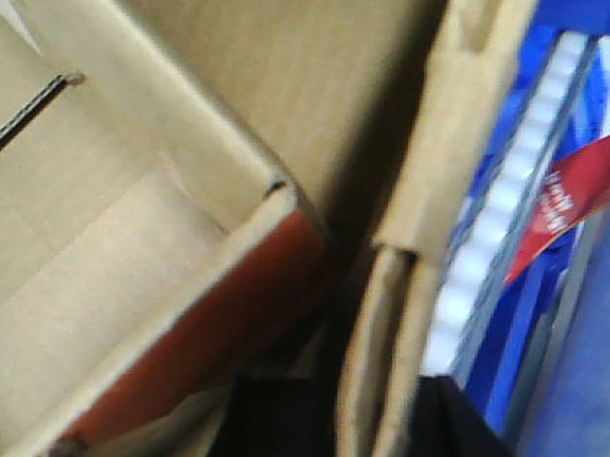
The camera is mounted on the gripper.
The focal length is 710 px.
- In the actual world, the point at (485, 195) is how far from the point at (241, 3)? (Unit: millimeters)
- approximately 230 mm
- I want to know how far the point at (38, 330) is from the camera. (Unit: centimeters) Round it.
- approximately 28 cm
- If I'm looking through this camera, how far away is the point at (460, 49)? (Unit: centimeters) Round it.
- approximately 10 cm
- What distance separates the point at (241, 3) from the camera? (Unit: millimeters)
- approximately 313 mm
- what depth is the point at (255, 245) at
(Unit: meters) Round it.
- approximately 0.12 m
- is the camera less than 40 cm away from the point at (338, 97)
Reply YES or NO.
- YES
